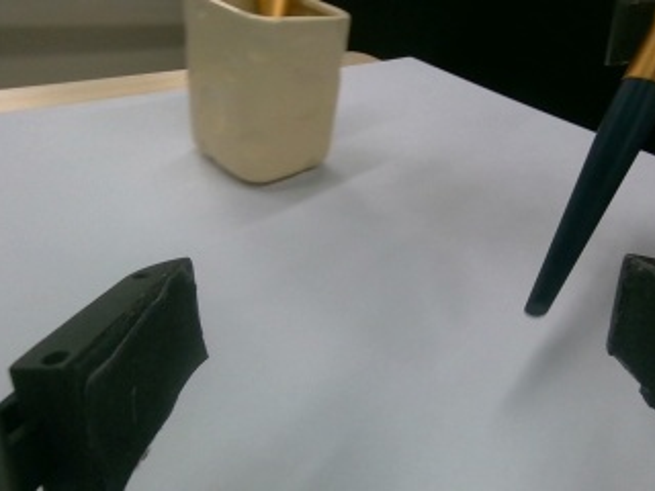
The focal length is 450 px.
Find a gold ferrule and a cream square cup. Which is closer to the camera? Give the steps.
Gold ferrule: at (645, 66), depth ≈ 15.7 cm
Cream square cup: at (265, 60), depth ≈ 24.9 cm
Depths: 15.7 < 24.9
Closer to the camera: gold ferrule
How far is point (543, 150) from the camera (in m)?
0.455
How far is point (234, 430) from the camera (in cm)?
17.0
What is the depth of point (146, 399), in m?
0.073
